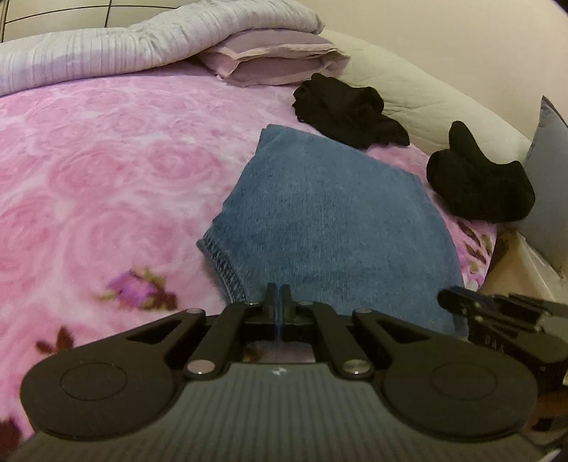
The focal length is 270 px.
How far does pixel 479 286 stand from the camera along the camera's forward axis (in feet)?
1.035

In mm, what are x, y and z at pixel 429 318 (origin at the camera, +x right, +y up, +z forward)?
(126, -77, 188)

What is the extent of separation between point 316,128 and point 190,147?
33.7 cm

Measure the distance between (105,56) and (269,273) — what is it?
27.33 inches

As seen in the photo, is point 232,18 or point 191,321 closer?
point 191,321

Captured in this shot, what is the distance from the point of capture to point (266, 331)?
0.316 ft

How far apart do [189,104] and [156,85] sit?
0.475ft

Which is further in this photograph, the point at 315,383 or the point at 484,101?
the point at 484,101

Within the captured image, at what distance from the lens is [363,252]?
0.674 ft

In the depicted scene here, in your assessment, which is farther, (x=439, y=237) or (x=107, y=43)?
(x=107, y=43)

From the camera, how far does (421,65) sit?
0.791m

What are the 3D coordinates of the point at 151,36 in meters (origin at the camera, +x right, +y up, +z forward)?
(-0.369, 0.547, 0.540)

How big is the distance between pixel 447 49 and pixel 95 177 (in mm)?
1145

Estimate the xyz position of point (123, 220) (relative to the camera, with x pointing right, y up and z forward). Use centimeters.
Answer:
(-13.9, 0.7, 20.4)

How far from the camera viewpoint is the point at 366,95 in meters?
0.585

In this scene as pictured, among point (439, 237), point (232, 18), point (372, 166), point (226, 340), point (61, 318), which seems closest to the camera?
point (226, 340)

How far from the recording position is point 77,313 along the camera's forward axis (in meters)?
0.129

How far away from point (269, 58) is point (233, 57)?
0.142 m

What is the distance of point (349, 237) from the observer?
211 mm

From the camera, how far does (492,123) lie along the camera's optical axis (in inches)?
22.63

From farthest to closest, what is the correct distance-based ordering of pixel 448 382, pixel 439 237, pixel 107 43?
pixel 107 43 > pixel 439 237 > pixel 448 382

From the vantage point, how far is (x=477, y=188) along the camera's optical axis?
43.1 centimetres

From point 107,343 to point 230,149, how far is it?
13.59 inches
